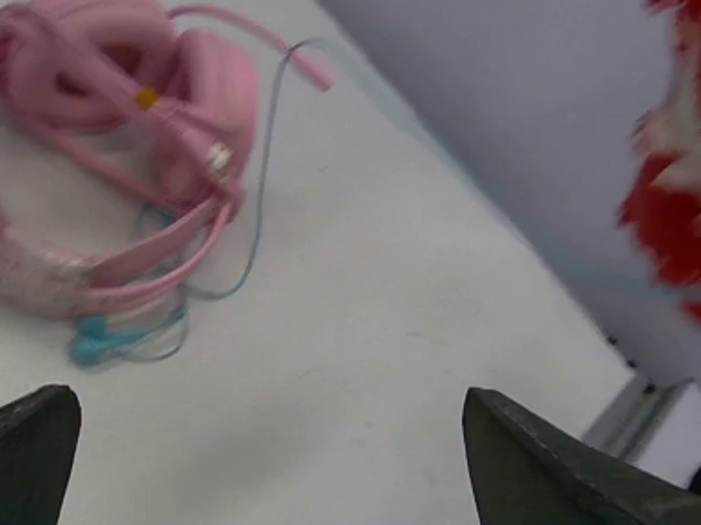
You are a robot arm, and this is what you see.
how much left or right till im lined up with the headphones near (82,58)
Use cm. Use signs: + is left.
10.8

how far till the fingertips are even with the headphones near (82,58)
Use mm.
264

